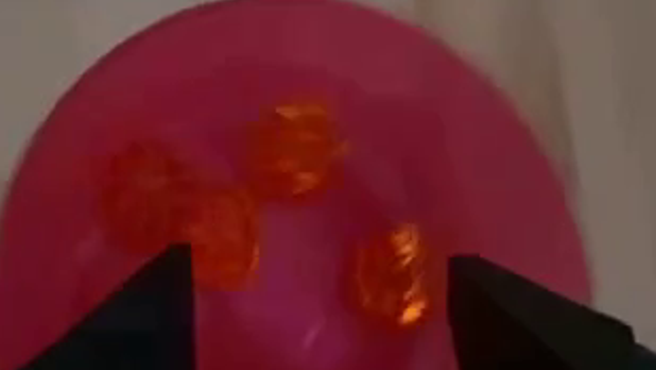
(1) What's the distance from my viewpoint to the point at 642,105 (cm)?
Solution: 22.4 cm
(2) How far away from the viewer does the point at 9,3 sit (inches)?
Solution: 6.0 in
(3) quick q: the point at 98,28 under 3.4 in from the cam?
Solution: No
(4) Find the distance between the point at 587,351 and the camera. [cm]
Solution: 7.0 cm
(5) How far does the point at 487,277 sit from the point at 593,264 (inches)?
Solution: 5.0 in
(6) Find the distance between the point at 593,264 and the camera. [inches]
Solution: 8.0 in
